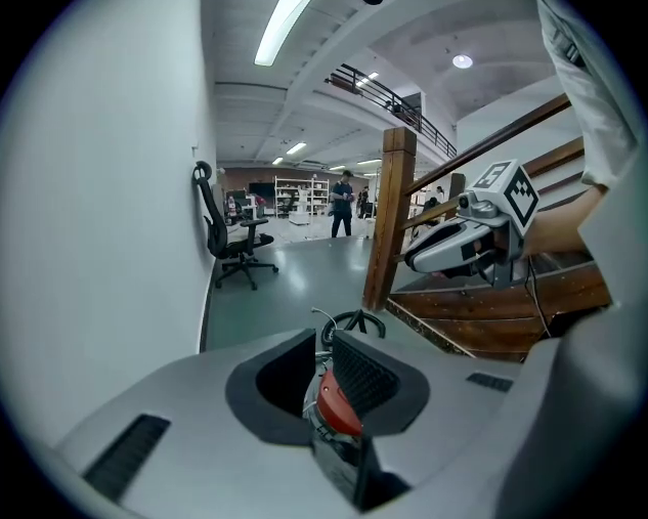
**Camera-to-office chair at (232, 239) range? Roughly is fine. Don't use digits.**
one hundred twenty-one centimetres

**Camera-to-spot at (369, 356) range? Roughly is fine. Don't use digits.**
seven centimetres

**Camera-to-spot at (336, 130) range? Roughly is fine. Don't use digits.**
three hundred thirty-six centimetres

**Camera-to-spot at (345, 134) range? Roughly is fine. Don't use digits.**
three hundred fifty-seven centimetres

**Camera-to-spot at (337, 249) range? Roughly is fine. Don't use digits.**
two hundred sixty-one centimetres

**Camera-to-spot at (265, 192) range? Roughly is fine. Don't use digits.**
five hundred twenty-one centimetres

